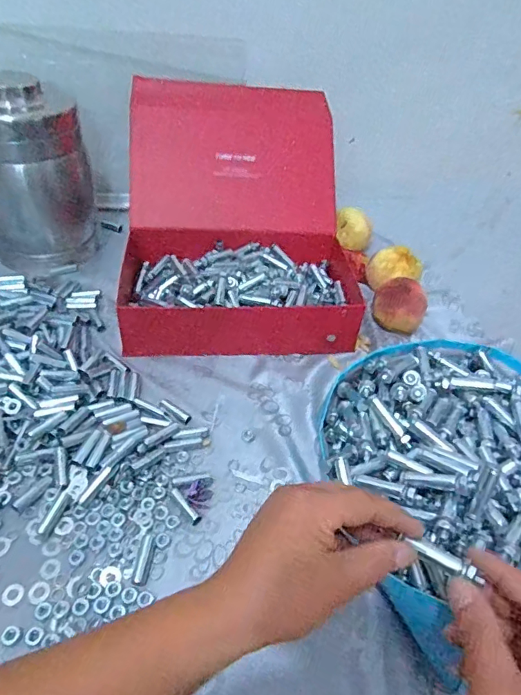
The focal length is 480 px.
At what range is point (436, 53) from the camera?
2.884 feet

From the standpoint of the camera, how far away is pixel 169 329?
1.907ft

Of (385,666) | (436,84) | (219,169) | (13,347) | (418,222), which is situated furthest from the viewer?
(418,222)

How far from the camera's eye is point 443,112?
0.956 m

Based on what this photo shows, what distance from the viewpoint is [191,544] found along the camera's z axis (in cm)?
43.5

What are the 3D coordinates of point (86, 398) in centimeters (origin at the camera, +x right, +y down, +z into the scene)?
(-18.9, 5.5, 52.5)

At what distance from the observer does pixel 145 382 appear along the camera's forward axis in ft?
1.844

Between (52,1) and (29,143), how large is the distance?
263 millimetres

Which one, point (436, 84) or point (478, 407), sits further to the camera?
point (436, 84)

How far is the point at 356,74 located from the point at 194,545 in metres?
0.828

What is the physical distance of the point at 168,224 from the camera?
0.694 meters

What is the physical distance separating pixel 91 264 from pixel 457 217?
2.802ft

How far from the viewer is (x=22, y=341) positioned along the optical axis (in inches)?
22.08

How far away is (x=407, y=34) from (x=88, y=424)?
838 millimetres

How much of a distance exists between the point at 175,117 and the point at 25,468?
511 mm

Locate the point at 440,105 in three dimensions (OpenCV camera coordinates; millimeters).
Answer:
(353, -475, 944)

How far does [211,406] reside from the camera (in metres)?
0.546

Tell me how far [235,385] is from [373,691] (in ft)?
1.055

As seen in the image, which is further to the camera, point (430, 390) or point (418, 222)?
point (418, 222)

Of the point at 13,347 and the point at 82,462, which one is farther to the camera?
the point at 13,347

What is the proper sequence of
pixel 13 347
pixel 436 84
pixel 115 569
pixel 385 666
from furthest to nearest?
pixel 436 84 > pixel 13 347 > pixel 115 569 > pixel 385 666

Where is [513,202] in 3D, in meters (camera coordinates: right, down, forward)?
(0.624, -0.357, 1.188)

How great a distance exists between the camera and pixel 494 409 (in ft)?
1.494
